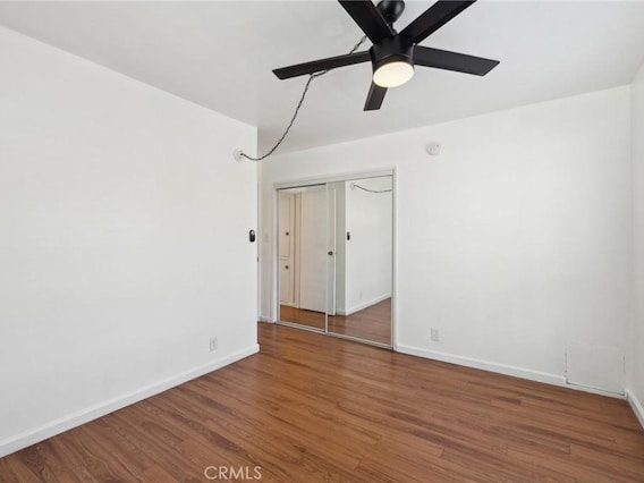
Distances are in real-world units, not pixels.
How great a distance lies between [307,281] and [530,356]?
2.78 m

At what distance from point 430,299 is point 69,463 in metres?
3.05

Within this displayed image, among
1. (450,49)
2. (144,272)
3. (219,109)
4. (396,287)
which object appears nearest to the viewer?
(450,49)

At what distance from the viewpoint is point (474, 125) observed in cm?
305

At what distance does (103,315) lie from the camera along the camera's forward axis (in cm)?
219

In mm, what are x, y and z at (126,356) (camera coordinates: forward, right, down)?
(2320, -1456, 856)

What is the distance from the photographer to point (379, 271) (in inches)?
165

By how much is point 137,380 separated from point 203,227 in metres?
1.33

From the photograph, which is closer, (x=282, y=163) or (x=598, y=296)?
(x=598, y=296)

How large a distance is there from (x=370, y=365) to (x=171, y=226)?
2.24m

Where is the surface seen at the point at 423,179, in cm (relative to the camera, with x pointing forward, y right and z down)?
(333, 107, -65)

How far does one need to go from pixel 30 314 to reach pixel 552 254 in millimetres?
3844

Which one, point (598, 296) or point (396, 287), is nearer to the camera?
point (598, 296)

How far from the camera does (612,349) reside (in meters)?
2.53

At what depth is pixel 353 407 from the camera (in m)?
2.33

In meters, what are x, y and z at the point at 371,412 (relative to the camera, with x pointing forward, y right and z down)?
(2.28, 0.35, 1.23)

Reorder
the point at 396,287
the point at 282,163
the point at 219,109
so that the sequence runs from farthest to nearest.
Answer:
the point at 282,163
the point at 396,287
the point at 219,109

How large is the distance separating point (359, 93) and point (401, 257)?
1.74m

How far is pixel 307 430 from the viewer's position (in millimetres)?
2056

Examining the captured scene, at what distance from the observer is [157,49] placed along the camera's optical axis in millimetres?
1968

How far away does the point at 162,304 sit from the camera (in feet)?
8.38

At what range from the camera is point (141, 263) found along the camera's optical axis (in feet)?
7.90

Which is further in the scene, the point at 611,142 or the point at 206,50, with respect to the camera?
the point at 611,142
